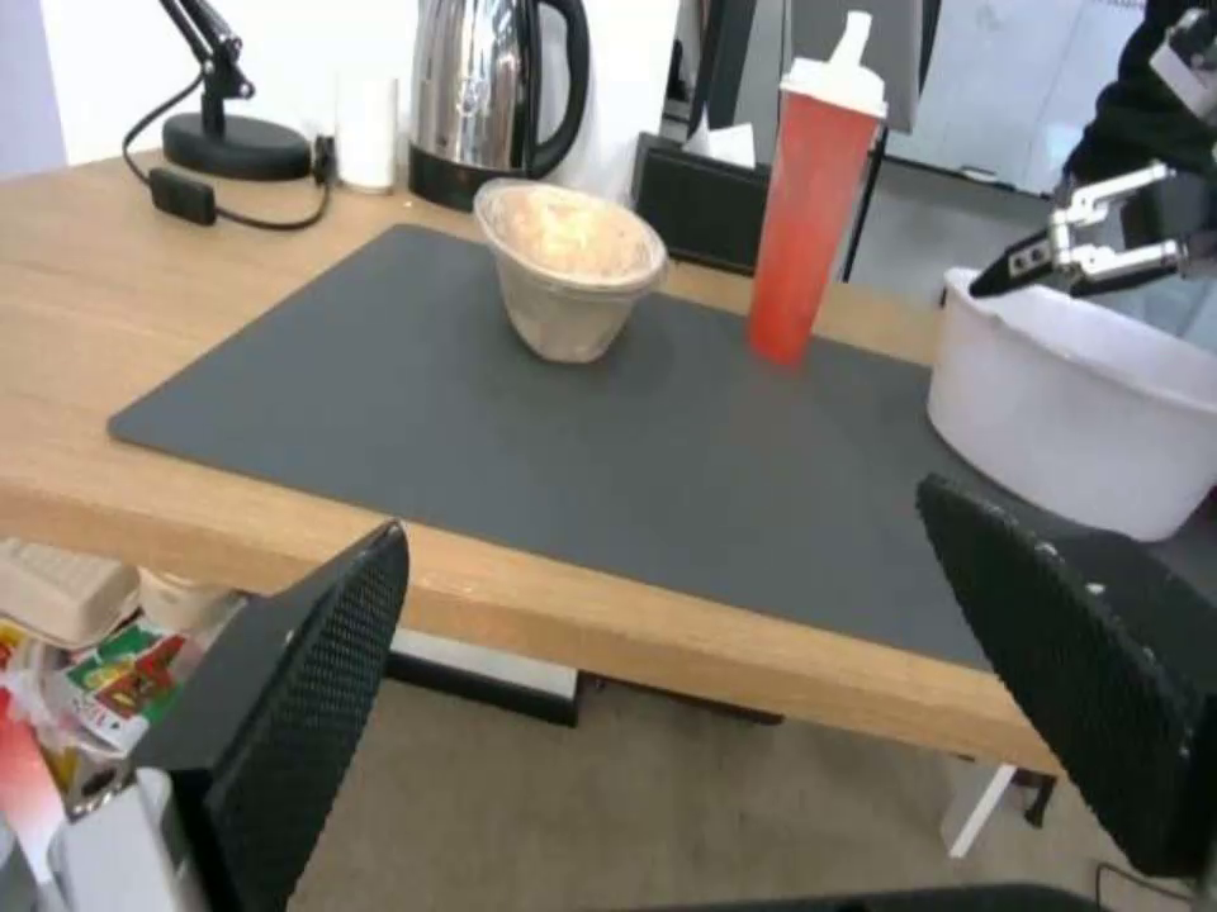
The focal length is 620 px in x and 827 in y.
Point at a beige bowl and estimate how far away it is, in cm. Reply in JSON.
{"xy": [564, 302], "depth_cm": 42.6}
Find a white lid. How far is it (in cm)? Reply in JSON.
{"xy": [838, 80], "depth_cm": 48.6}
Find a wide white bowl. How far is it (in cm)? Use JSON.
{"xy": [1075, 403], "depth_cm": 41.6}
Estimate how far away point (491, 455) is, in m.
0.367
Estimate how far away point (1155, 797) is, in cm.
7.4
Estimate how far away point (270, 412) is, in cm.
35.3
